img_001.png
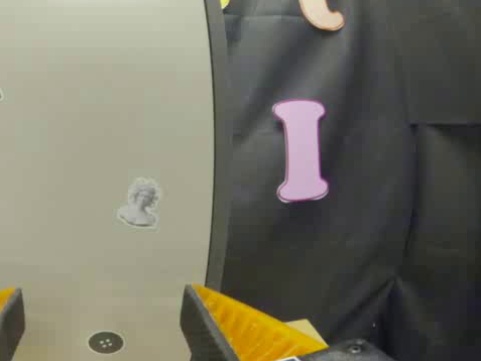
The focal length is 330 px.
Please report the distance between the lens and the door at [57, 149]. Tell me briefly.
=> Roughly 0.246 metres.
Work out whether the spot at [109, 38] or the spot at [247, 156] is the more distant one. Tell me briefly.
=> I think the spot at [247, 156].
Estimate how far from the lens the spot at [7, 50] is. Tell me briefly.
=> 0.219 metres.
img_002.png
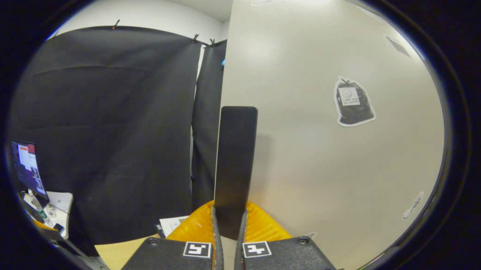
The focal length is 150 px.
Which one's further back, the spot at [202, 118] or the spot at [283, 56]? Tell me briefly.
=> I think the spot at [202, 118].
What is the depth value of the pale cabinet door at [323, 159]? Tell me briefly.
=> About 0.117 metres from the camera.
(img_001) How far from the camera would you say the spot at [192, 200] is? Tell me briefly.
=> It's 0.287 metres away.
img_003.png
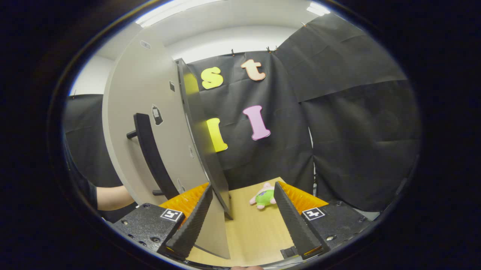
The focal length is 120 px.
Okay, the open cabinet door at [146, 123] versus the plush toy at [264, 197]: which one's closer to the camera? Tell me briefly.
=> The closer one is the open cabinet door.
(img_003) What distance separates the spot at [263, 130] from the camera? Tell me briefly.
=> Roughly 0.792 metres from the viewpoint.
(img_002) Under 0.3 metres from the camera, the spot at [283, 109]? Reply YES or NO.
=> YES.
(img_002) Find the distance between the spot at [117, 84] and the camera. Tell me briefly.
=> 0.714 metres from the camera.
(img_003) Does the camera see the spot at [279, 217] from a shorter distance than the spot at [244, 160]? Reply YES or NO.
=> YES.
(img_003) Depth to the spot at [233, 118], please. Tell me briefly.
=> About 0.803 metres from the camera.
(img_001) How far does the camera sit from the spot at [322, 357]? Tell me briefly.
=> Approximately 0.087 metres.
